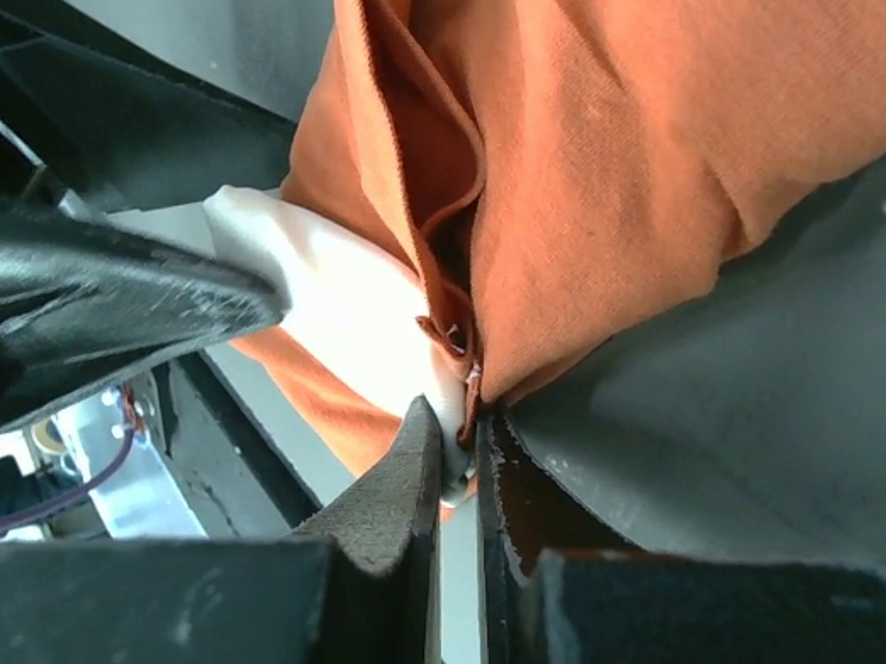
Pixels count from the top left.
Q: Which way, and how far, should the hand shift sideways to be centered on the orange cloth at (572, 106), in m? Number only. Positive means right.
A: 0.016
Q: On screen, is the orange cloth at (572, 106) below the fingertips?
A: no
